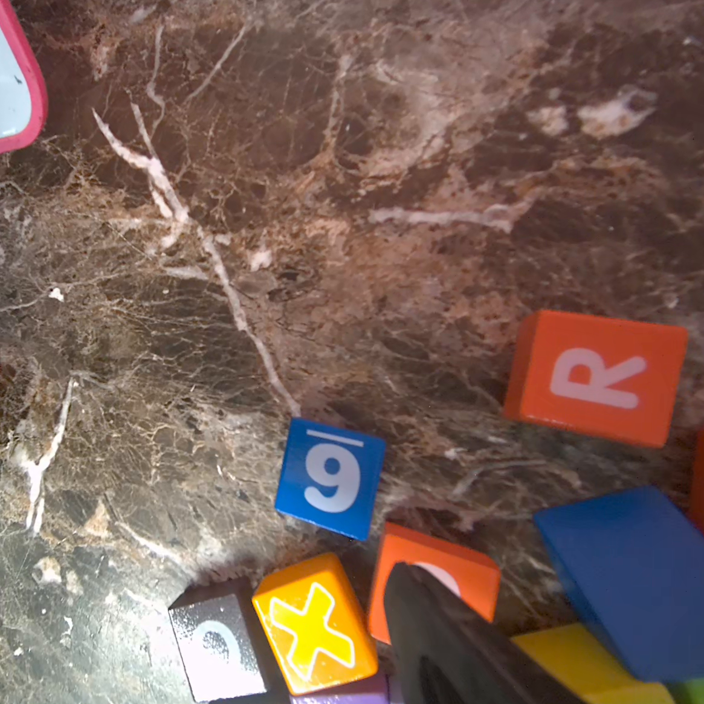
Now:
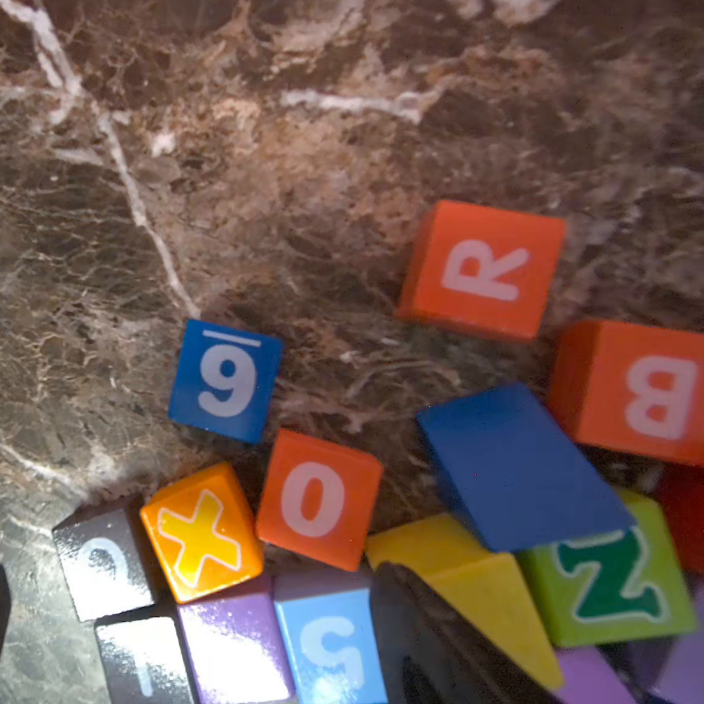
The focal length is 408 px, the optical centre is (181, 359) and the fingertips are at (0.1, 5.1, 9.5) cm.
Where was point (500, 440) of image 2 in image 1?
[634, 550]
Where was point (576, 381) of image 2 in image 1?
out of view
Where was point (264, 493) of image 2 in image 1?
[374, 589]
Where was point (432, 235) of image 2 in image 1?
[534, 342]
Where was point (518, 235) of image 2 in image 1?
[631, 344]
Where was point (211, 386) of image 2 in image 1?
[317, 482]
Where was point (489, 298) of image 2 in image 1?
[605, 405]
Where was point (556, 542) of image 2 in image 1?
out of view
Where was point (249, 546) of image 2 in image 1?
[362, 644]
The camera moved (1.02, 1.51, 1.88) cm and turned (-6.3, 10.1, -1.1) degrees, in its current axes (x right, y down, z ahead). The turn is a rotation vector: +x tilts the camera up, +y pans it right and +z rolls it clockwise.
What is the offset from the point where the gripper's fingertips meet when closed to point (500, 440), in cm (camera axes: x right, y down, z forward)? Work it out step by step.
In image 1: (634, 550)
Lens distortion: small, but non-square pixels can throw off triangulation
Estimated depth ≈ 10.8 cm
Right of the camera ≈ 8.5 cm
Down from the camera ≈ 2.0 cm
From the fingertips = (right, down, depth) − fingertips = (8.5, 2.0, 10.8) − (0.1, 5.1, 9.5) = (8.4, -3.1, 1.3) cm
If I closed now, would that point be between the fingertips? no
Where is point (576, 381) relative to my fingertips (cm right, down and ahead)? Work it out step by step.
In image 1: out of view, so can't triangulate
Estimated depth ≈ 10.5 cm
Right of the camera = (x − centre x) × depth / focal length = (576 − 181) × 10.5 / 408 = 10.2 cm
Down from the camera = (y − centre y) × depth / focal length = (381 − 359) × 10.5 / 408 = 0.6 cm
From the fingertips = (right, down, depth) − fingertips = (10.2, 0.6, 10.5) − (0.1, 5.1, 9.5) = (10.1, -4.5, 1.0) cm
If I closed now, would that point be between the fingertips? no
